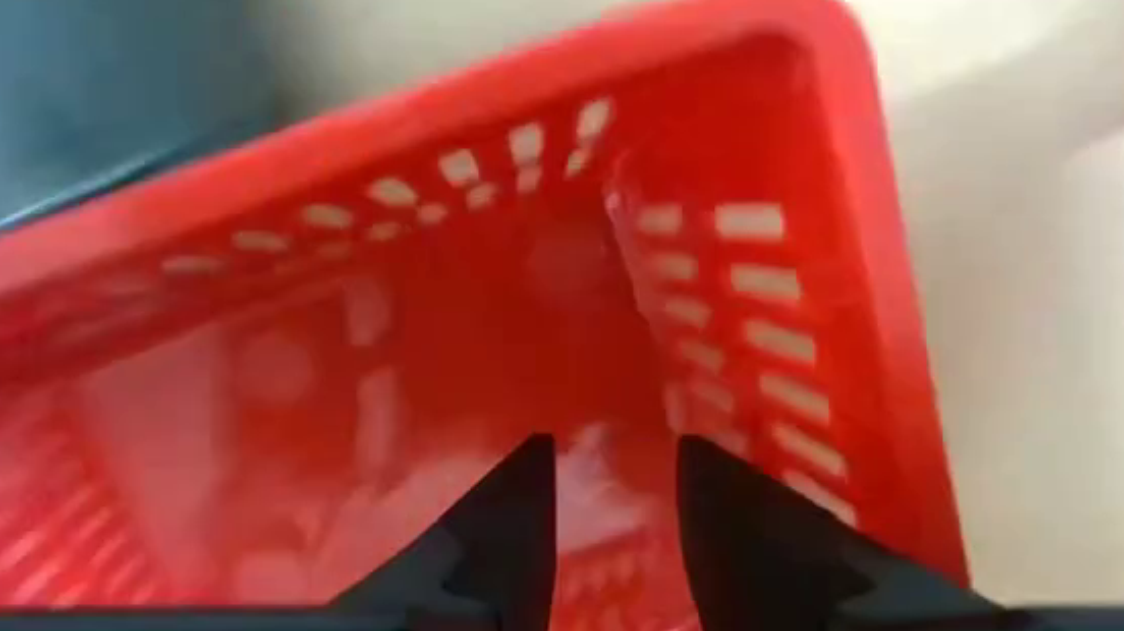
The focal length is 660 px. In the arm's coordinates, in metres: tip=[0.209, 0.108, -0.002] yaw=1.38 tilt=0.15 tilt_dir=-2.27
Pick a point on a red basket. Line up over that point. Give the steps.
Red basket: at (565, 247)
Spot straight below the gripper: (638, 398)
Offset right in the picture ≈ -0.015 m
Offset up in the picture ≈ 0.032 m
Picture right, in the arm's axes = (cos(yaw), sin(yaw)) = (cos(1.38), sin(1.38)) = (0.190, 0.982)
Picture up, in the arm's axes = (-sin(yaw), cos(yaw)) = (-0.982, 0.190)
Move = offset right × picture right + offset up × picture up = -0.015 × (0.190, 0.982) + 0.032 × (-0.982, 0.190) = (-0.034, -0.009) m
Target = tip + move = (0.209, 0.108) + (-0.034, -0.009) = (0.175, 0.099) m
Distance to move = √((-0.034)² + (-0.009)²) = 0.035 m
Lined up before moving (within 0.02 m)? 0.035 ≥ 0.02, so no
